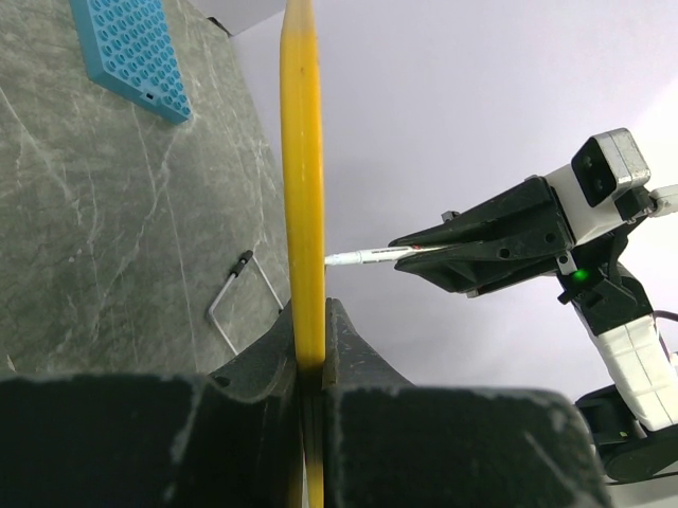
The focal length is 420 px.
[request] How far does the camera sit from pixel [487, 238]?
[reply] 32.7 cm
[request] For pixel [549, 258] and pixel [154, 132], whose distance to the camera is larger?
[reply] Pixel [154, 132]
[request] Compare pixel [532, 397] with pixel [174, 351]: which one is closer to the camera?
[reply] Pixel [532, 397]
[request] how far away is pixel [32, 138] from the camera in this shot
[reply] 29.6 cm
